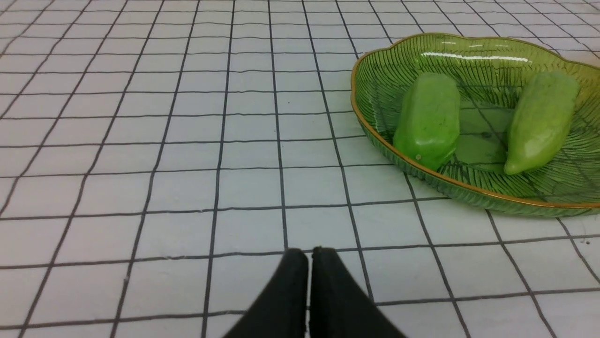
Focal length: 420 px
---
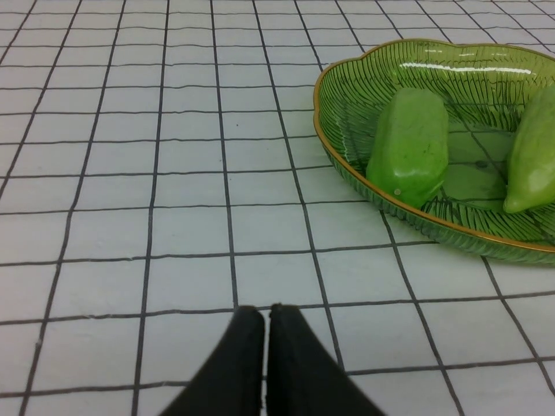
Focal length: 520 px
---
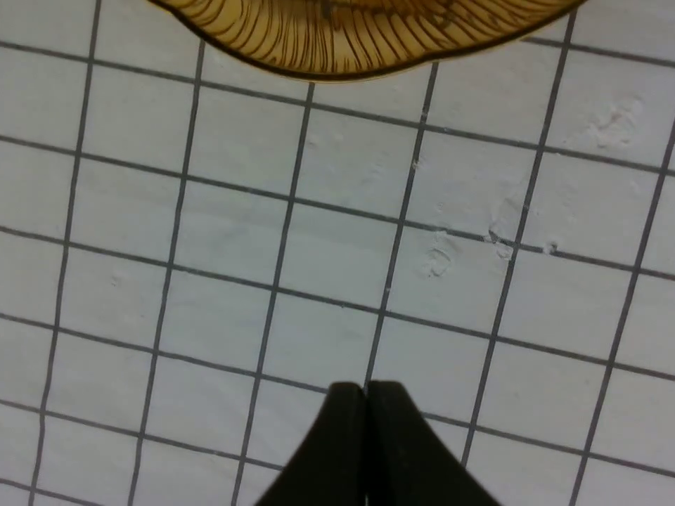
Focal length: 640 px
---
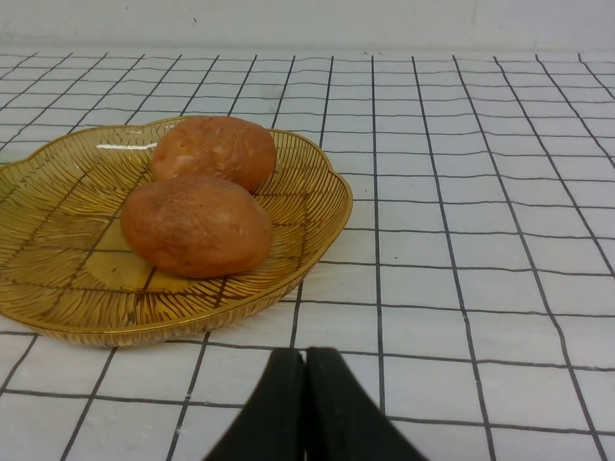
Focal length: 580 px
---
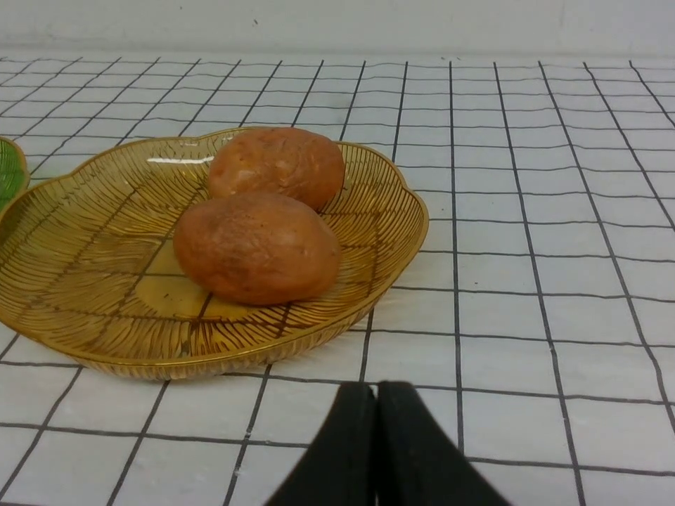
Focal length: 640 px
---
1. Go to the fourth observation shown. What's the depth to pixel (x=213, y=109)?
I'd say 600 mm.
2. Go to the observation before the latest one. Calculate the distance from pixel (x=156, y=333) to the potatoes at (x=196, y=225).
Close to 69 mm.
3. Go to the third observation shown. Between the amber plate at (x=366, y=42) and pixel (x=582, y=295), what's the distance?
They're about 136 mm apart.
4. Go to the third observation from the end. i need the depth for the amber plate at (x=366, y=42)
Around 244 mm.
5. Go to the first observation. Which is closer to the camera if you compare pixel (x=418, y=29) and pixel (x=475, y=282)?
Pixel (x=475, y=282) is the nearer one.
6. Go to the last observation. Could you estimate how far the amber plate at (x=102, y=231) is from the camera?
That's 431 mm.
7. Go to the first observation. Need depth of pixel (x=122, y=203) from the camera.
About 301 mm.
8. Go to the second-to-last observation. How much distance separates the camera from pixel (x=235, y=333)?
Roughly 323 mm from the viewpoint.
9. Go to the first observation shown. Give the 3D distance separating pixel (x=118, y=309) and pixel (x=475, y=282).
It comes to 215 mm.
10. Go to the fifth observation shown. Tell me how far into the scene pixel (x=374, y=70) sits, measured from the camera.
Its depth is about 710 mm.
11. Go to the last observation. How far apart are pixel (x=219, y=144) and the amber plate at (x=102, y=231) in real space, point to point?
approx 107 mm
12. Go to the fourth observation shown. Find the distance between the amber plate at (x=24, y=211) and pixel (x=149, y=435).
Best guess: 215 mm.
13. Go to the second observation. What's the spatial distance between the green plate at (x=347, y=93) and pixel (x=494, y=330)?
About 213 mm apart.
